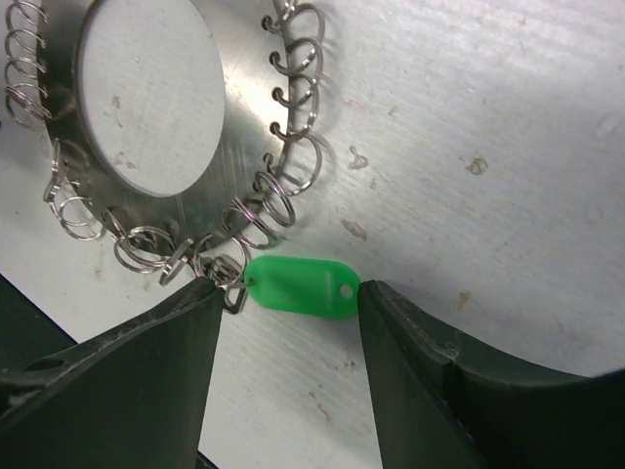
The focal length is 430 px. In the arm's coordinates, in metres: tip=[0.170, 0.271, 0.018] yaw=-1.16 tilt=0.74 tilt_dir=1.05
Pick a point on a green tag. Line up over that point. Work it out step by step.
Green tag: at (296, 285)
Going straight down, the gripper lands at: (304, 274)
Error right in the picture ≈ -0.003 m
Error up in the picture ≈ -0.005 m
Picture right, in the arm's axes = (cos(yaw), sin(yaw)) = (cos(-1.16), sin(-1.16)) = (0.399, -0.917)
Picture up, in the arm's axes = (-sin(yaw), cos(yaw)) = (0.917, 0.399)
Move = error right × picture right + error up × picture up = -0.003 × (0.399, -0.917) + (-0.005) × (0.917, 0.399) = (-0.006, 0.001) m
Goal = tip + move = (0.170, 0.271) + (-0.006, 0.001) = (0.164, 0.272) m
Distance to move = √((-0.006)² + 0.001²) = 0.006 m
Lined up before the move (within 0.02 m)? 0.006 < 0.02, so yes
